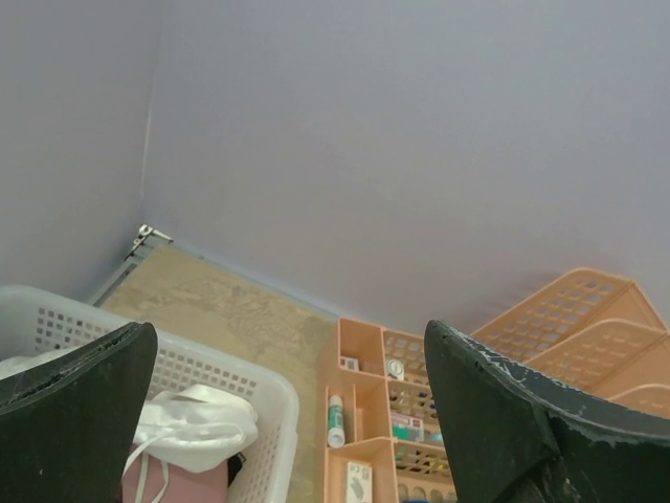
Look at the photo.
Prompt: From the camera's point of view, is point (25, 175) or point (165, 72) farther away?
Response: point (165, 72)

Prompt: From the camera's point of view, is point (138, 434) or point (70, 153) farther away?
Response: point (70, 153)

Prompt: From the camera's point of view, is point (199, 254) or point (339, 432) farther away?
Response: point (199, 254)

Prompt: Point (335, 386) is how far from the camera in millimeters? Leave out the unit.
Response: 577

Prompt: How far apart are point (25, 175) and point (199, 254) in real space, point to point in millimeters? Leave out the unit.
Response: 329

